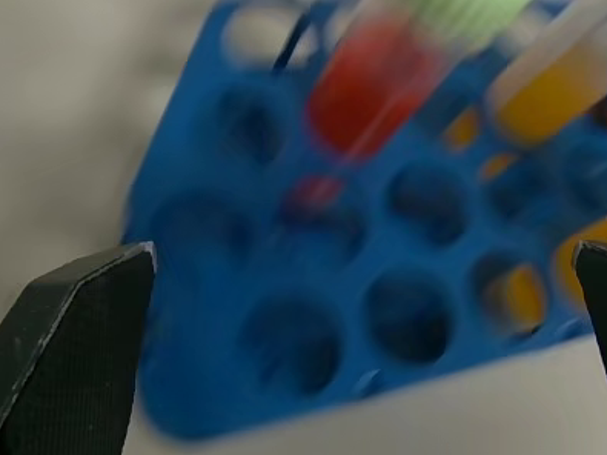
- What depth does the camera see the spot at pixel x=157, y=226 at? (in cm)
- 16.9 centimeters
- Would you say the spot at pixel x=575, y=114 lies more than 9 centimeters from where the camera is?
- yep
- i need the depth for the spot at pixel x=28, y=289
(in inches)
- 3.0 inches
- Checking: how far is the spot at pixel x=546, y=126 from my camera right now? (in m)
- 0.212 meters
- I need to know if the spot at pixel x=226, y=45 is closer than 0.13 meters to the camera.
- nope
